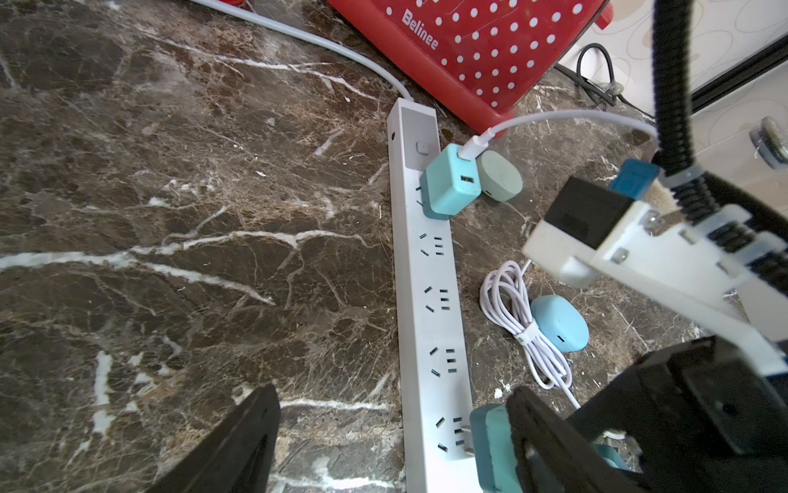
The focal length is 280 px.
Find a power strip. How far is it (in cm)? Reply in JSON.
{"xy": [433, 362], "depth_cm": 19.6}
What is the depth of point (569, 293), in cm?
32.6
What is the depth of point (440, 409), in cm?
18.7
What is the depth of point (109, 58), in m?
0.203
